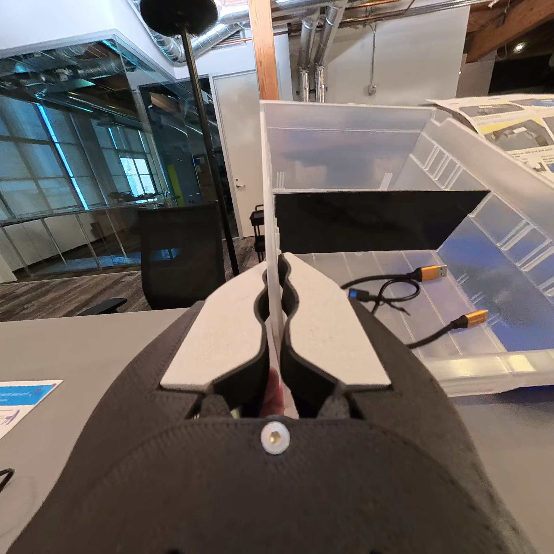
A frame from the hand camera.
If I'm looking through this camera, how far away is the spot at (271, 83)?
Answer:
89.0 inches
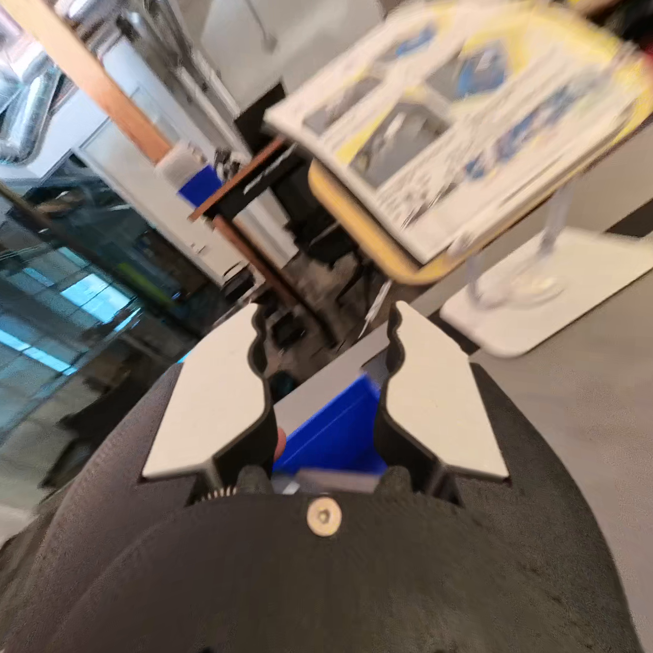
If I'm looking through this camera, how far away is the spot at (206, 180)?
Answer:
51.1 inches
